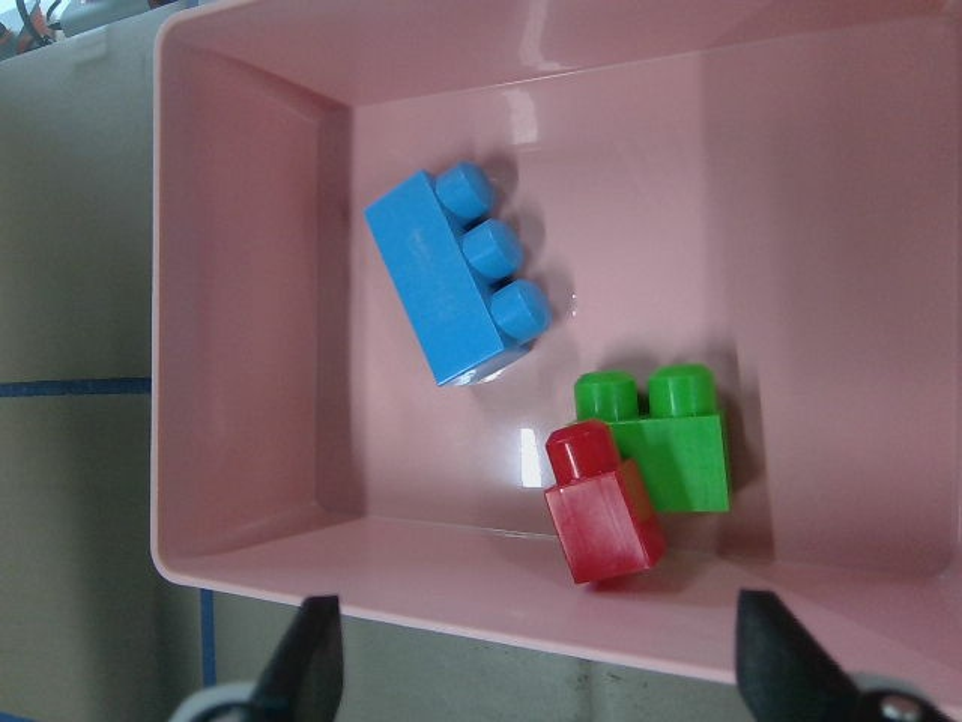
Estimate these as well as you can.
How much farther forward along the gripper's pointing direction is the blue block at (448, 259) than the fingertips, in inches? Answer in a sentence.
Counting only the direction the gripper points, the blue block at (448, 259) is ahead of the jaw tips by 6.6 in.
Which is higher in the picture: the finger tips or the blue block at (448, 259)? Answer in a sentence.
The blue block at (448, 259) is higher in the picture.
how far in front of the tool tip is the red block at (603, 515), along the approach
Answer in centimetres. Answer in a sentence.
The remaining forward travel before the fingers are even with the red block at (603, 515) is 10.1 cm.
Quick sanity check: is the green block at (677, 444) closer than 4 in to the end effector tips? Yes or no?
No.
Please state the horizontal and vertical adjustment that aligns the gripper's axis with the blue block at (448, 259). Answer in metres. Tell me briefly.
Move the gripper 0.028 m left and 0.086 m up.
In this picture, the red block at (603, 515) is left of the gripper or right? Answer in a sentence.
To bring the tool in line with the red block at (603, 515), nudge it right.
